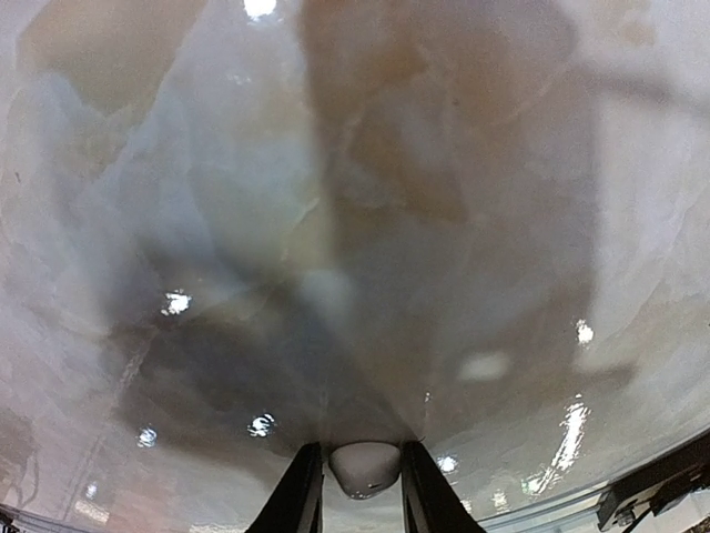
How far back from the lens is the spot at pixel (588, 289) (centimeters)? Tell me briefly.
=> It's roughly 6.5 cm from the lens.
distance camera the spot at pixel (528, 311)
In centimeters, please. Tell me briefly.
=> Estimated at 6.7 cm.
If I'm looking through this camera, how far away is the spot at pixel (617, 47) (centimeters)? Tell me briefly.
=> Approximately 4.1 cm.
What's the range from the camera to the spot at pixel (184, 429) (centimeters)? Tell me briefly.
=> Roughly 8.8 cm.
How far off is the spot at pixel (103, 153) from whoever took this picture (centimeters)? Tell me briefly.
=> About 4.9 cm.
